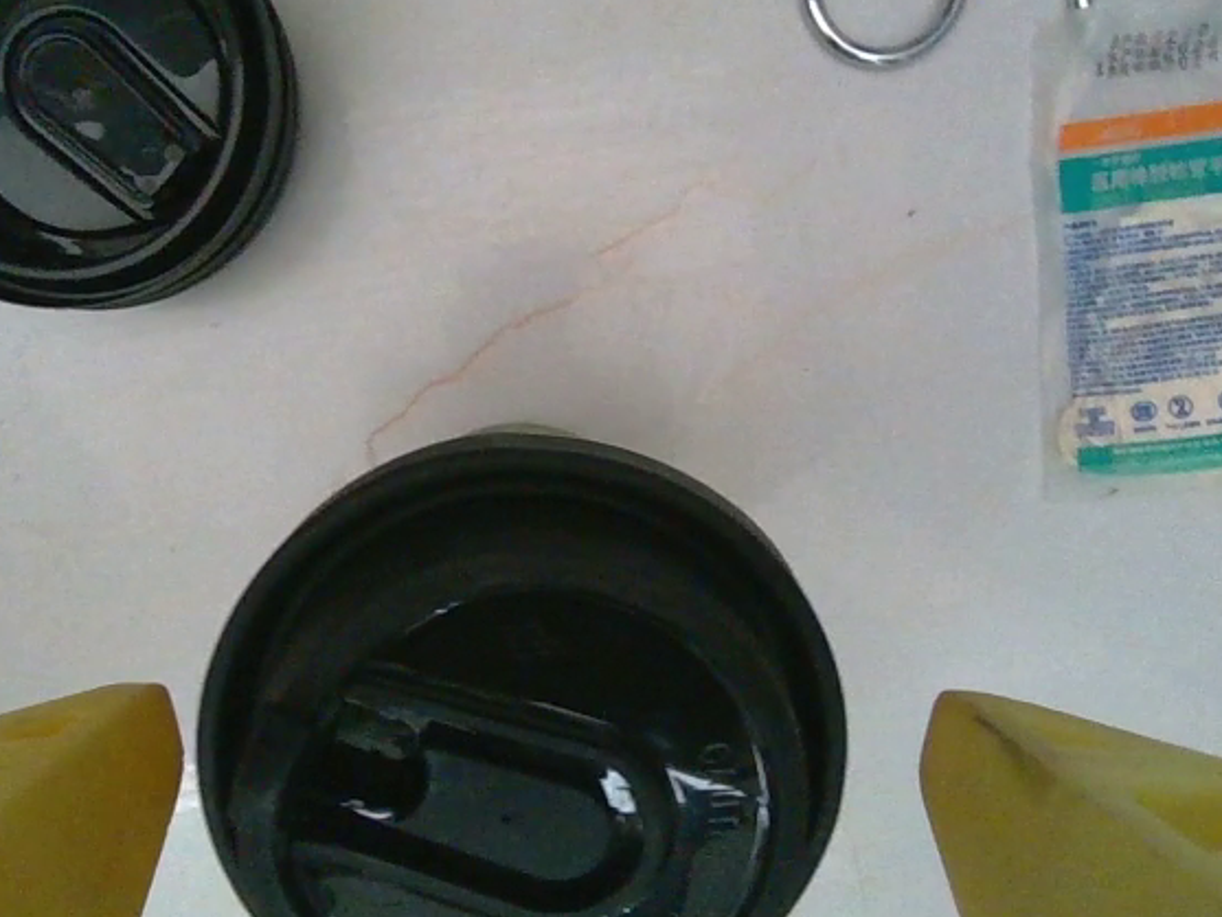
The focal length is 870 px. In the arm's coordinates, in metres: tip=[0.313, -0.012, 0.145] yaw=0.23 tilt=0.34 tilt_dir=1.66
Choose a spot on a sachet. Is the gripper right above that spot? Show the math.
Sachet: at (1150, 268)
Where the gripper would land: (552, 709)
Gap right in the picture ≈ 0.157 m
Gap up in the picture ≈ 0.057 m
Picture right, in the arm's axes = (cos(yaw), sin(yaw)) = (cos(0.23), sin(0.23)) = (0.974, 0.228)
Picture up, in the arm's axes = (-sin(yaw), cos(yaw)) = (-0.228, 0.974)
Move = gap right × picture right + gap up × picture up = 0.157 × (0.974, 0.228) + 0.057 × (-0.228, 0.974) = (0.140, 0.091) m
New position = tip + move = (0.313, -0.012) + (0.140, 0.091) = (0.453, 0.079) m
Distance to move = √(0.140² + 0.091²) = 0.167 m
Lined up (within 0.02 m)? 0.167 ≥ 0.02, so no
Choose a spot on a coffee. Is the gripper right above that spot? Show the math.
Coffee: at (521, 696)
Where the gripper would land: (552, 709)
Gap right in the picture ≈ -0.003 m
Gap up in the picture ≈ 0.002 m
Picture right, in the arm's axes = (cos(yaw), sin(yaw)) = (cos(0.23), sin(0.23)) = (0.974, 0.228)
Picture up, in the arm's axes = (-sin(yaw), cos(yaw)) = (-0.228, 0.974)
Move = gap right × picture right + gap up × picture up = -0.003 × (0.974, 0.228) + 0.002 × (-0.228, 0.974) = (-0.003, 0.001) m
New position = tip + move = (0.313, -0.012) + (-0.003, 0.001) = (0.310, -0.011) m
Distance to move = √((-0.003)² + 0.001²) = 0.003 m
Lined up (within 0.02 m)? 0.003 < 0.02, so yes
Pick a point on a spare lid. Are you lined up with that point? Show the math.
Spare lid: at (64, 93)
Where the gripper would land: (552, 709)
Gap right in the picture ≈ -0.099 m
Gap up in the picture ≈ 0.092 m
Picture right, in the arm's axes = (cos(yaw), sin(yaw)) = (cos(0.23), sin(0.23)) = (0.974, 0.228)
Picture up, in the arm's axes = (-sin(yaw), cos(yaw)) = (-0.228, 0.974)
Move = gap right × picture right + gap up × picture up = -0.099 × (0.974, 0.228) + 0.092 × (-0.228, 0.974) = (-0.117, 0.067) m
New position = tip + move = (0.313, -0.012) + (-0.117, 0.067) = (0.196, 0.055) m
Distance to move = √((-0.117)² + 0.067²) = 0.135 m
Lined up (within 0.02 m)? 0.135 ≥ 0.02, so no
